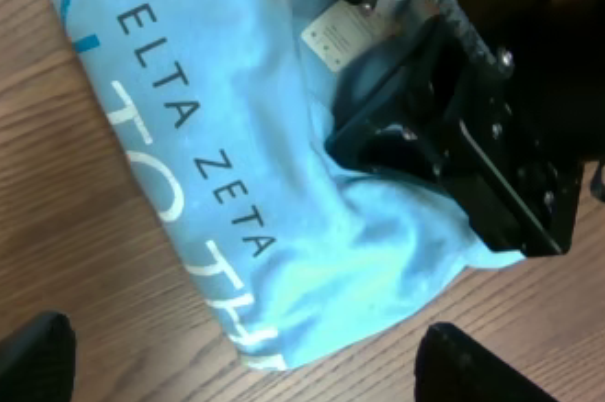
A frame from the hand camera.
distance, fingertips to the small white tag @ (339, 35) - 0.205 m.
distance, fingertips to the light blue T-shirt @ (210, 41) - 0.186 m.
